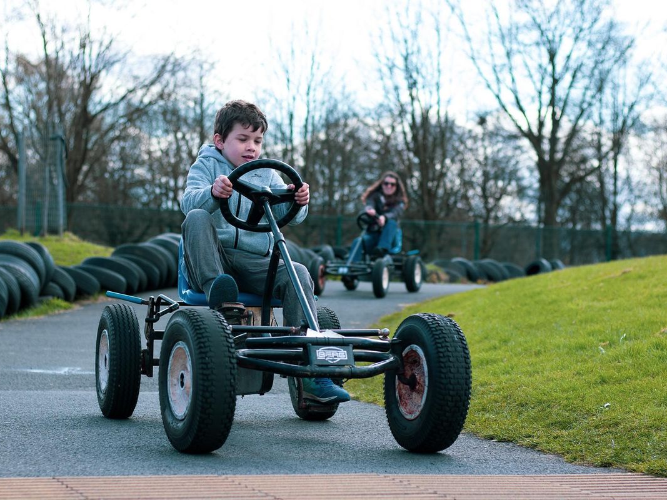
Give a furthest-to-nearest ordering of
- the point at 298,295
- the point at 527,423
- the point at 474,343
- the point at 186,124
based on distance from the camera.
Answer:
the point at 186,124, the point at 474,343, the point at 527,423, the point at 298,295

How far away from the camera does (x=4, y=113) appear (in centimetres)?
2992

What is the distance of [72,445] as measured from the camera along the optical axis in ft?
12.3

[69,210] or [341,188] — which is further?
[341,188]

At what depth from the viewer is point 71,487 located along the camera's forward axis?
2.92 meters

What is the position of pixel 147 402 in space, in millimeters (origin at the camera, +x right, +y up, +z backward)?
(-1117, -920, -5352)

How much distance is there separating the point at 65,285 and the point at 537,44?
965 inches

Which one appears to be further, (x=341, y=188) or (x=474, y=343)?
(x=341, y=188)

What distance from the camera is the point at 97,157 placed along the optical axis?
32089mm

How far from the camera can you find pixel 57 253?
15.7m

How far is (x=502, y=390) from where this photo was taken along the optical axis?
212 inches

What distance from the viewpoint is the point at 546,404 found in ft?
15.9

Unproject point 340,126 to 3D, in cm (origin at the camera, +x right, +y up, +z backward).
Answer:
(26, 459, -3294)

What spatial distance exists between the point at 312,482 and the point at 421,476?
1.49 feet

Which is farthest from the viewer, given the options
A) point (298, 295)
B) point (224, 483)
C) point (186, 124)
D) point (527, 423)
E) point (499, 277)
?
point (186, 124)

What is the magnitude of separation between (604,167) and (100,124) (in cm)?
1993

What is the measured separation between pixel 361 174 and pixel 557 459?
99.2 feet

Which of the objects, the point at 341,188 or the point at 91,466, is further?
the point at 341,188

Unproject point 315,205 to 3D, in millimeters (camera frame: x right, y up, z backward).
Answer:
(-654, 1649, -33200)

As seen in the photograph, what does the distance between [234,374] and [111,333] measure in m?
1.37

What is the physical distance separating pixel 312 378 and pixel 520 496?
4.20 feet

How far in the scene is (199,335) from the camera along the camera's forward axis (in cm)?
351

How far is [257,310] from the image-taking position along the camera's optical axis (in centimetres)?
444
